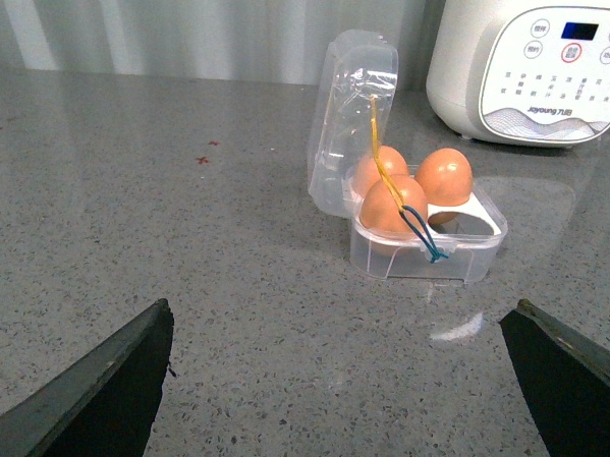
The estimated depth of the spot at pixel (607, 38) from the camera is 15 inches.
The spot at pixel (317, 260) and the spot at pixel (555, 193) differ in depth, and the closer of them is the spot at pixel (317, 260).
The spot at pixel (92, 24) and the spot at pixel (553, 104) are 27 inches apart.
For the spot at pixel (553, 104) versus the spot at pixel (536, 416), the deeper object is the spot at pixel (553, 104).
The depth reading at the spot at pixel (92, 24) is 26 inches.
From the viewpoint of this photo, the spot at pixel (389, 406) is 7 inches away.
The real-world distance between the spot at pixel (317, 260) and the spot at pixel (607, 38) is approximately 14 inches.
